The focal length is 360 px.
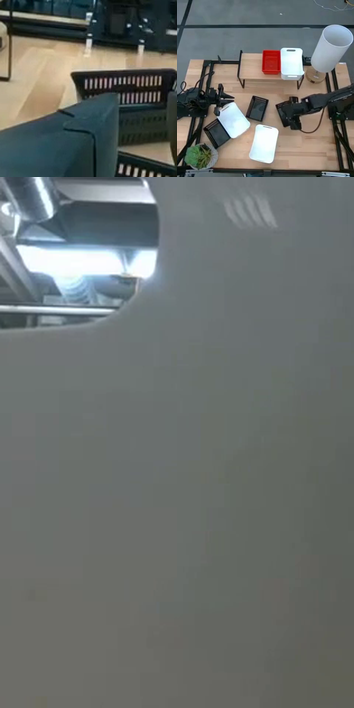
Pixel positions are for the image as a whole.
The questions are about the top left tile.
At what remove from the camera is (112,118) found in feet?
0.294

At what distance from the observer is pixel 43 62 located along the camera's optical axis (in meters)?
0.715

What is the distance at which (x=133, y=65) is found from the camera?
28.78 inches

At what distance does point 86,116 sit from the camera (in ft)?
0.263

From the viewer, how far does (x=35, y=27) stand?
2.747 ft

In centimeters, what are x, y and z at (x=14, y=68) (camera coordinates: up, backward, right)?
(3.7, -67.4, -13.5)

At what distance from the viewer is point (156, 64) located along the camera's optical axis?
2.459 ft

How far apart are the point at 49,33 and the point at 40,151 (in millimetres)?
792

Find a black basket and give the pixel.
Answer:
(134, 95)

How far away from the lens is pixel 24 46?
2.569ft

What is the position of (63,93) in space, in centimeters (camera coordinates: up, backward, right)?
(-0.7, -60.4, -4.0)

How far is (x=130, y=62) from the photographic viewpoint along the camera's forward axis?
74.9 centimetres
